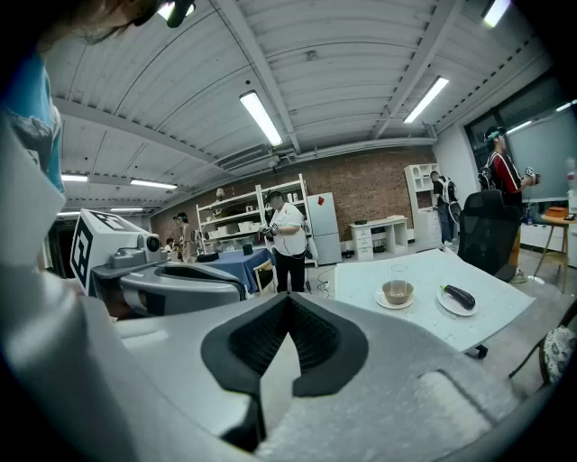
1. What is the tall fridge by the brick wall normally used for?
It is normally used to keep food and drinks cold.
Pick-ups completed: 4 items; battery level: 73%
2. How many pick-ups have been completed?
4 items have been picked up so far.
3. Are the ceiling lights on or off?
The ceiling lights are on.
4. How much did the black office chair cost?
The photo can't show what the chair cost, so I can't tell.
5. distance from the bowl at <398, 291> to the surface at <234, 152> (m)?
~3.07 metres
